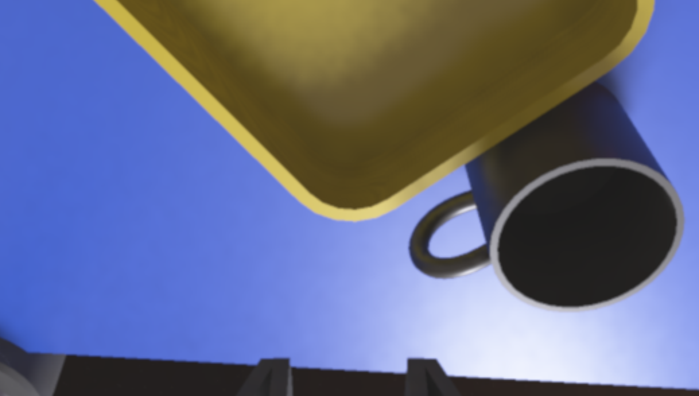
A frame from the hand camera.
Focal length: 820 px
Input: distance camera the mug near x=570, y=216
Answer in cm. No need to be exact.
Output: 42
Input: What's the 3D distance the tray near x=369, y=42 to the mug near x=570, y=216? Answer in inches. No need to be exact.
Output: 6
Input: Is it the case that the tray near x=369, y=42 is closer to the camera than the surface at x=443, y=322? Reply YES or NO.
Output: YES
